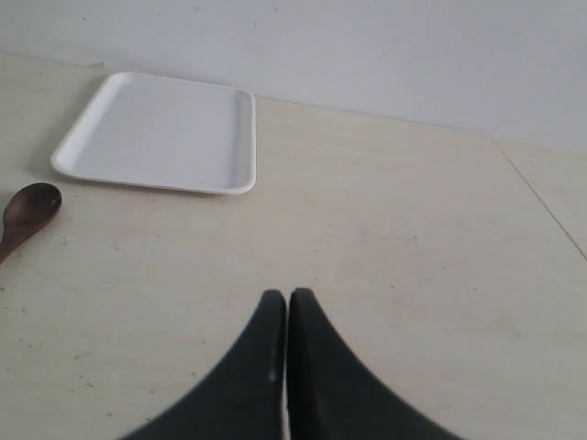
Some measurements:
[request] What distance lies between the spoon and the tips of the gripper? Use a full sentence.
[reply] Measured at the fingertips, my distance to the spoon is 33.2 cm.
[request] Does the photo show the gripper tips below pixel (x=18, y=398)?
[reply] No.
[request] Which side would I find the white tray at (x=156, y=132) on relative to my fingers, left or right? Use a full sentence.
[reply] For alignment with the white tray, the direction of travel is left.
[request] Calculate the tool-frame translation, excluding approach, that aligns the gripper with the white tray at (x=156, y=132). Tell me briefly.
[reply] Move the gripper 15.2 cm left and 3.7 cm down.
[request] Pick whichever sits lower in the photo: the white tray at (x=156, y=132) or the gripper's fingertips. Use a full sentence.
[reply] In the photo, the gripper's fingertips appear lower than the white tray at (x=156, y=132).
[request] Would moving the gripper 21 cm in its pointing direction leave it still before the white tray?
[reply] yes
